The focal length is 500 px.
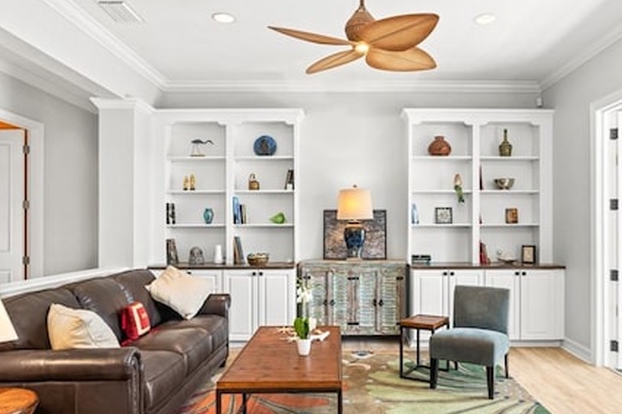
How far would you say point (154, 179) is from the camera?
19.3ft

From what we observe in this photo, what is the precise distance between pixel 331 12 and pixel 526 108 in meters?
2.84

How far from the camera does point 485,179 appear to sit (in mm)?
5722

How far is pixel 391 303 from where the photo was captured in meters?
5.36

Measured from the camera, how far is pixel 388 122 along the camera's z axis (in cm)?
592

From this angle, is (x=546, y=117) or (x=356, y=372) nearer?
(x=356, y=372)

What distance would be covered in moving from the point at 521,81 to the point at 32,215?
18.6 ft

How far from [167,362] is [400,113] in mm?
3904

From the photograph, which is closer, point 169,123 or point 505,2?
point 505,2

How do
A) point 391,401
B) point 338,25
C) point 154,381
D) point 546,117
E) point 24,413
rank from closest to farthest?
point 24,413 < point 154,381 < point 391,401 < point 338,25 < point 546,117

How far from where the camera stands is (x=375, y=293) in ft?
17.7

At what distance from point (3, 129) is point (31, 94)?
2.04 ft

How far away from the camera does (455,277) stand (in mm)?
5195

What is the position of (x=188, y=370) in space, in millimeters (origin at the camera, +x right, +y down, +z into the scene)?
(-833, 1132, 3525)

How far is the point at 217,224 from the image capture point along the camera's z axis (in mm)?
5880

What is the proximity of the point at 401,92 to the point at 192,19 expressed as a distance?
2605 mm

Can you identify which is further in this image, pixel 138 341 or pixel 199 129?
pixel 199 129

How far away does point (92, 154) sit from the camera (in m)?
6.11

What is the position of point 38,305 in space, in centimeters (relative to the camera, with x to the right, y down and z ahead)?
(-164, 60, 324)

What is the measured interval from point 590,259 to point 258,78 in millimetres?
3993

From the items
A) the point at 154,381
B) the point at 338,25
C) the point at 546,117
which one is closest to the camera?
the point at 154,381

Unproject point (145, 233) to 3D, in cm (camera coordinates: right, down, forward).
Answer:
(-178, 30, 570)

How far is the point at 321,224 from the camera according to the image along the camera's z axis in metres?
5.95
